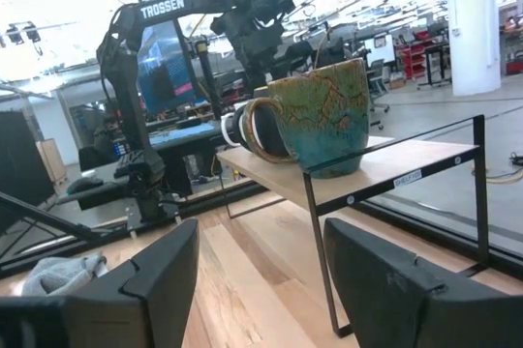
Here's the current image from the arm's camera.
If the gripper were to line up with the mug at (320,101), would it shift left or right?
right
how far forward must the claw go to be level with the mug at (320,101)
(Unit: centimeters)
21.2
